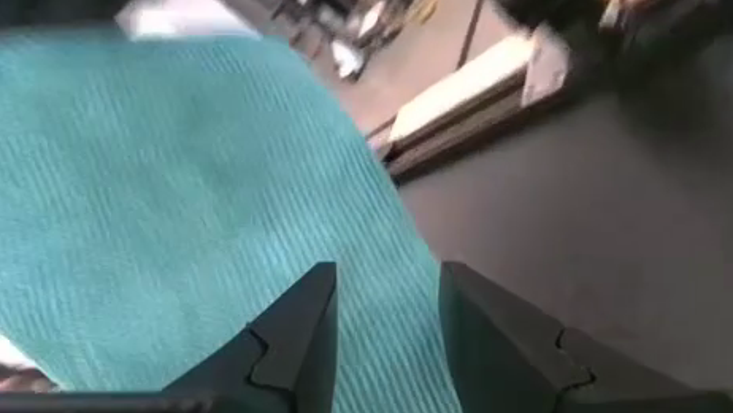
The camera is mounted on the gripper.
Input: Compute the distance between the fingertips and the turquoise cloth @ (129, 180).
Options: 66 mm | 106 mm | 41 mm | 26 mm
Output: 66 mm
